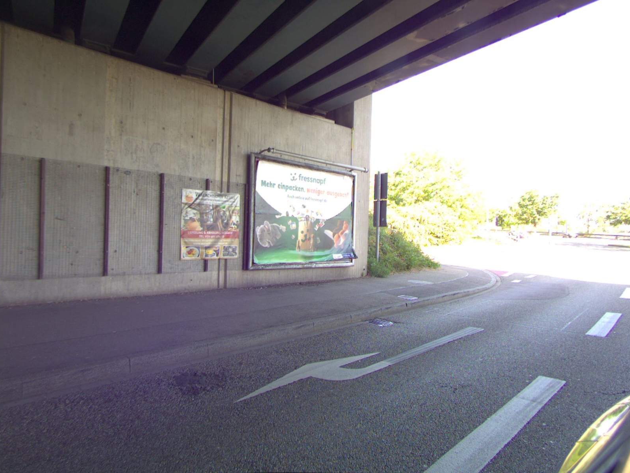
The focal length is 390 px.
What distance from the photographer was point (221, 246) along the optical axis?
29.1 feet

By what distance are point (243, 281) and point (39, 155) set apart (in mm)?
4826

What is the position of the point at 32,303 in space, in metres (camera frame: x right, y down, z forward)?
(-4.79, 1.09, 6.32)

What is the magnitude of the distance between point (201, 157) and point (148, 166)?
1.21 metres

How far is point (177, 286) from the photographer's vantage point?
322 inches

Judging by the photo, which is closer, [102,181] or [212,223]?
[102,181]

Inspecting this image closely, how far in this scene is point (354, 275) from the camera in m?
12.2

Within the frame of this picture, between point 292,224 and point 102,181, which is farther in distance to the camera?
point 292,224

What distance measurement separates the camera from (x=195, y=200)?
8398 mm

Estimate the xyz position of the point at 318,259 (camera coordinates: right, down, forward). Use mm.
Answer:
(80, 605, 10913)

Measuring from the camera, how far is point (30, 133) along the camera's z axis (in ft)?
20.6

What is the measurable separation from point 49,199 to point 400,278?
9.47 metres

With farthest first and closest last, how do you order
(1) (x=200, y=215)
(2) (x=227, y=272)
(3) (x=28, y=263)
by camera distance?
1. (2) (x=227, y=272)
2. (1) (x=200, y=215)
3. (3) (x=28, y=263)

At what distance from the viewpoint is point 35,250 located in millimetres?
6374

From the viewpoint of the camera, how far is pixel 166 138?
7960 mm

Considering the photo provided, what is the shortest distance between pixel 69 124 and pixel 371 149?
8.65 meters

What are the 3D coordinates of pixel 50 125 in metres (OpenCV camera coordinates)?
(-4.60, -1.85, 6.49)

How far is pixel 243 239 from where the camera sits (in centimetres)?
929

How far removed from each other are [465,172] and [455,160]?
93.2 inches

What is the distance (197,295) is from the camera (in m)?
7.91

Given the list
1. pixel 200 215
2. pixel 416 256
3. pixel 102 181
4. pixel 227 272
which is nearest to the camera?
pixel 102 181

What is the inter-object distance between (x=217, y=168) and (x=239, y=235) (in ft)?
5.23

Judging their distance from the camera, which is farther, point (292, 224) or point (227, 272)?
point (292, 224)
